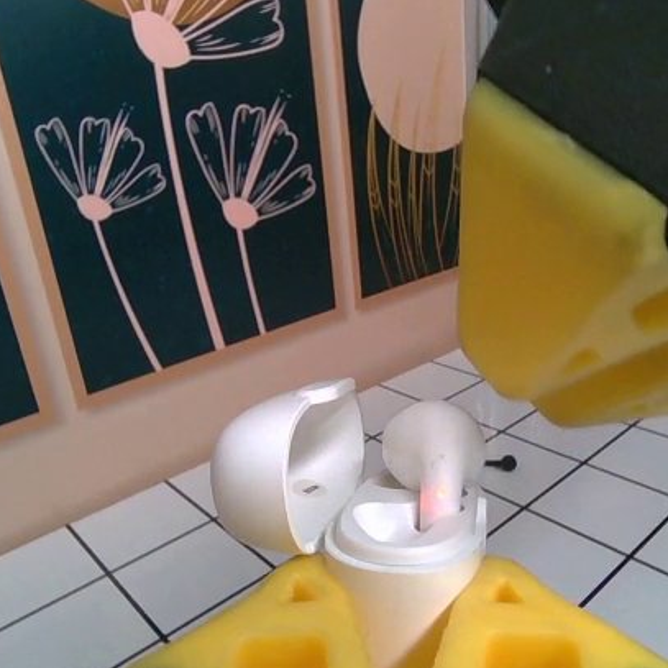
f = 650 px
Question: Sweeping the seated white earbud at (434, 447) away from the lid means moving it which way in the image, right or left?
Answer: Right.

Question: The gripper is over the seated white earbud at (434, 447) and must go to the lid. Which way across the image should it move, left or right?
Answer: Left.

